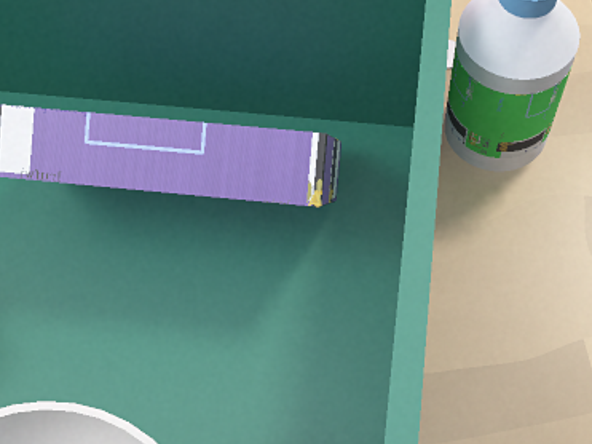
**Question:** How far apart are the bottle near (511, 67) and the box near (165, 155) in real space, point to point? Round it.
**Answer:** 7 inches

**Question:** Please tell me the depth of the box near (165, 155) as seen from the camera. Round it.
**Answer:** 17 inches

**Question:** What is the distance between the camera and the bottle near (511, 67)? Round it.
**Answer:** 17 inches

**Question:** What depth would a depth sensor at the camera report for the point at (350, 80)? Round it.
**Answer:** 20 inches

